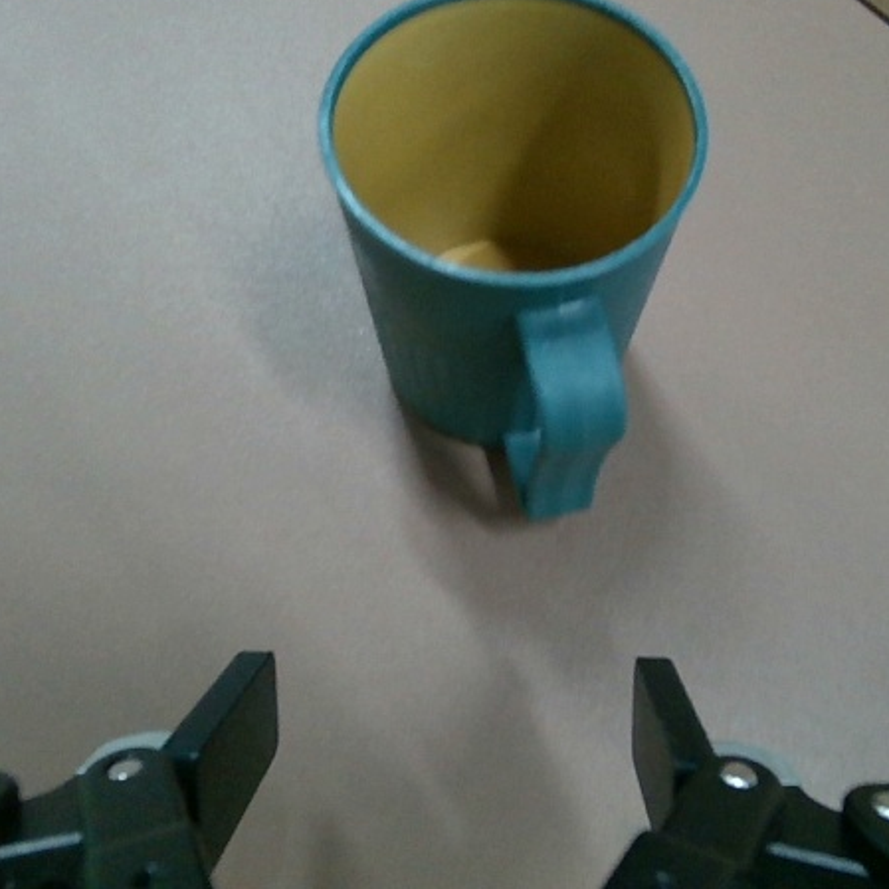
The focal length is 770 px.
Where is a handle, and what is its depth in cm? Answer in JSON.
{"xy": [557, 458], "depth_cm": 16.3}
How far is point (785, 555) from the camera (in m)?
0.22
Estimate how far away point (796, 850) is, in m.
0.10
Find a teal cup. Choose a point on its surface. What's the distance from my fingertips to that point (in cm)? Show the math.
Where the fingertips would meet: pixel (454, 712), depth ≈ 16.4 cm
Teal cup: pixel (517, 127), depth ≈ 21.3 cm
Forward = object depth − fingertip depth = 21.3 − 16.4 = 4.9 cm
Right of the fingertips ≈ 1.4 cm
Down from the fingertips ≈ -14.4 cm
Total distance = √(forward² + right² + down²) = √(4.9² + 1.4² + (-14.4)²) = 15.3 cm
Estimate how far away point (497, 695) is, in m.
0.21
